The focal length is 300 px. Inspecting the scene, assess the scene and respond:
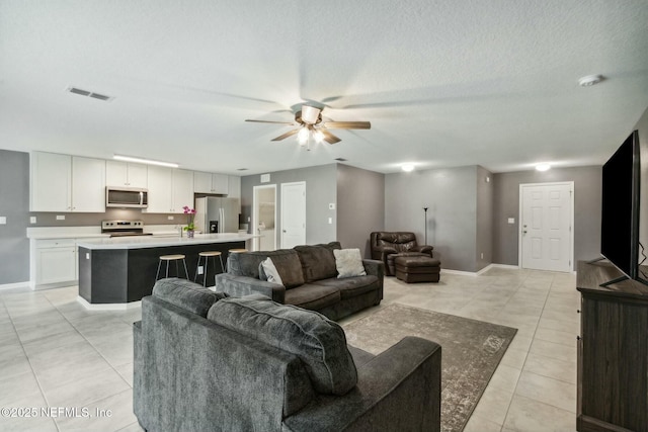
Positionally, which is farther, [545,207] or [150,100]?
[545,207]

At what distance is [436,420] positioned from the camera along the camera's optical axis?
4.77ft

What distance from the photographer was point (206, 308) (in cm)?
146

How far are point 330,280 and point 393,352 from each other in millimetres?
2520

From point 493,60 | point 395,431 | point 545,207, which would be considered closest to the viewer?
point 395,431

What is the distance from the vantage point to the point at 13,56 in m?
2.05

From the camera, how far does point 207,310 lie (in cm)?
145

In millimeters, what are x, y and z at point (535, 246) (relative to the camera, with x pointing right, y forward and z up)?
(4872, 6832, -701)

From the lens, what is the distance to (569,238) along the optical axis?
648 centimetres

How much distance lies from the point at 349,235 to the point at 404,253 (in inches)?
47.9

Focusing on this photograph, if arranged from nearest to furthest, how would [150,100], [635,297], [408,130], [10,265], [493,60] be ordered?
[635,297] → [493,60] → [150,100] → [408,130] → [10,265]

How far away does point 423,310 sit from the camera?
4004mm

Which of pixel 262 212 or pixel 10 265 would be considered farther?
pixel 262 212

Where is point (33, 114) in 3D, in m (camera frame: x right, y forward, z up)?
(-3.17, 3.23, 1.11)

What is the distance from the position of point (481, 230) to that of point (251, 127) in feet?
17.6

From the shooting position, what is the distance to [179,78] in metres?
2.40

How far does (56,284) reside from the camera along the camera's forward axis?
5.06 m

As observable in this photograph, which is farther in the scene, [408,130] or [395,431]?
[408,130]

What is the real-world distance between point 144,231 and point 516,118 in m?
6.97

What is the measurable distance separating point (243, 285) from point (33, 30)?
2436mm

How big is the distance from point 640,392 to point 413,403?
1429 millimetres

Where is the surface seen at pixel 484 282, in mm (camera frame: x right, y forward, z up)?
(3062, 5648, -1275)

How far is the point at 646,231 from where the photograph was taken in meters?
3.61
